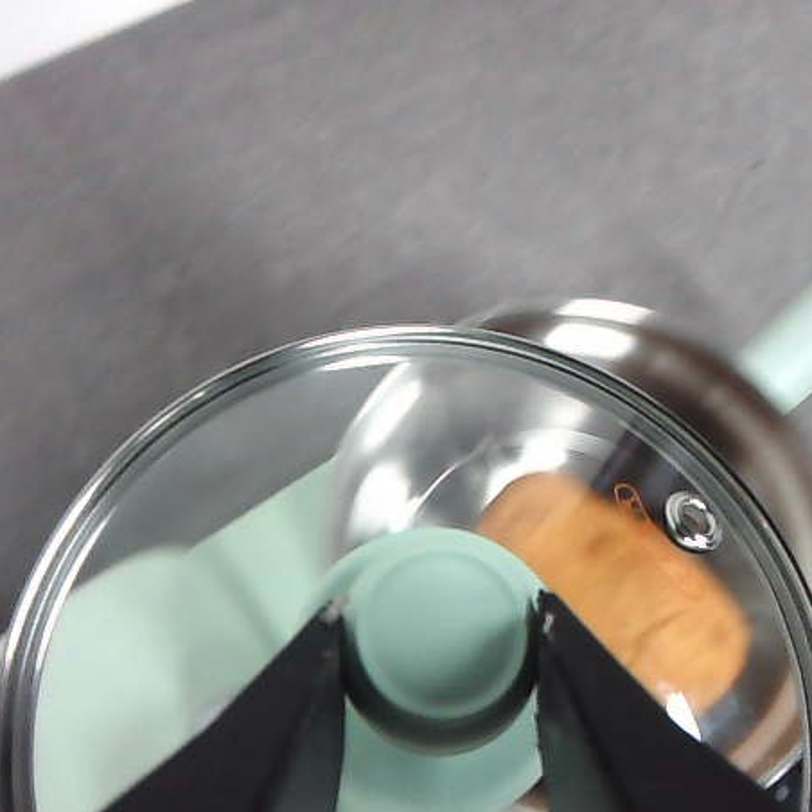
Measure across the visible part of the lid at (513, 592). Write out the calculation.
Actual span ≈ 15.2 cm
Edges: (24, 592), (805, 592)
Apparent span = 805 - 24 = 781 px
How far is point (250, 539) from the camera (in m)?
0.31
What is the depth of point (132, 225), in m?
0.43
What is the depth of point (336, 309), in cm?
42.3
